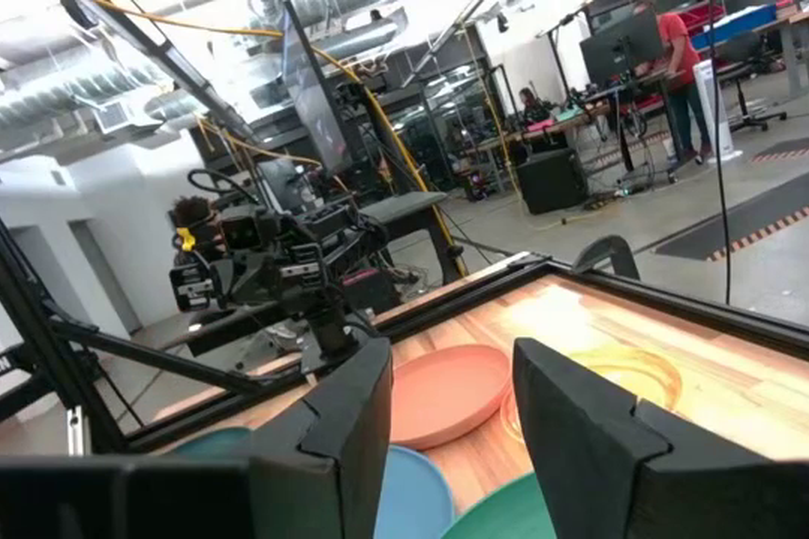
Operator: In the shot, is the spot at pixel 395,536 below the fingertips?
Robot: yes
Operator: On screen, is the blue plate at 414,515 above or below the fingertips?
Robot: below
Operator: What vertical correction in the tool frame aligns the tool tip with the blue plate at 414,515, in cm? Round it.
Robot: down by 24 centimeters
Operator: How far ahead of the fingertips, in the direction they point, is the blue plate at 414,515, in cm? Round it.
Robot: 18 centimeters
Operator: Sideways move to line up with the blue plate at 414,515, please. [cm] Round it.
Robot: left by 1 centimeter
